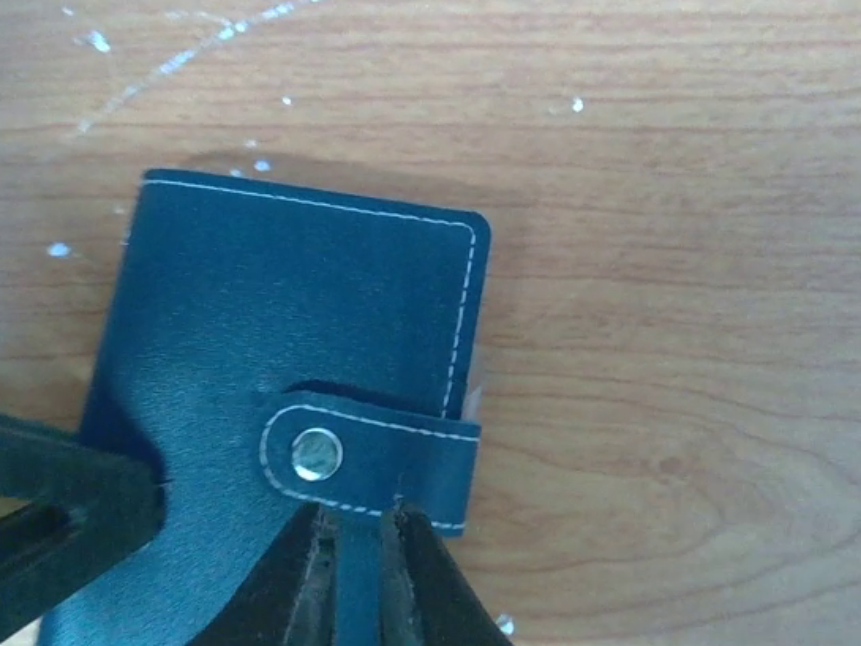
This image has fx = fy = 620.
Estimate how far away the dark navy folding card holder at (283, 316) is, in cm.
12.6
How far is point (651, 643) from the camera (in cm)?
12.3
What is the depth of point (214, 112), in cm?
15.2
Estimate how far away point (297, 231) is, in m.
0.126
